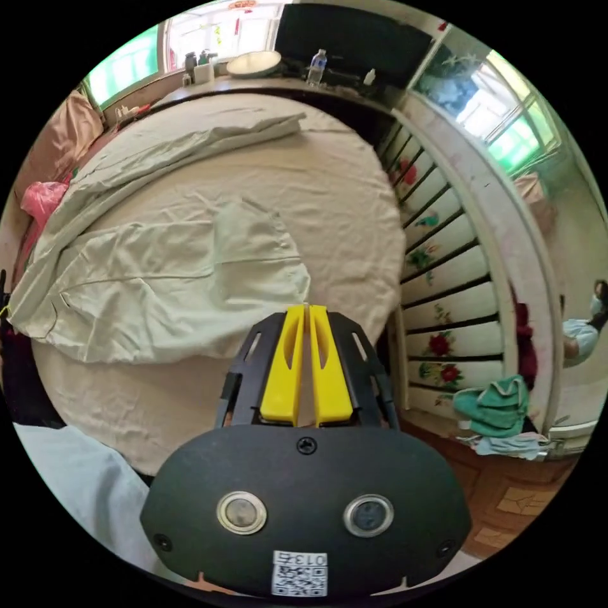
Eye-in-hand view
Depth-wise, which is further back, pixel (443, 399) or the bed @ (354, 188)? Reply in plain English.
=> pixel (443, 399)
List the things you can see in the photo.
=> A bed, light-coloured cloth, a gripper with yellow fingers, a plastic bottle, a basin, a dark screen, a pink bag, a green cloth and windows.
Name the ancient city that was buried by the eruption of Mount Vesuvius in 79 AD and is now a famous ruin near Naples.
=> Pompeii
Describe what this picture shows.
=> A fisheye view from above a black gripper with yellow fingers shows a pale bed with a light grey-green garment or cloth spread on it, next to a slatted panel with floral decoration and bright windows.
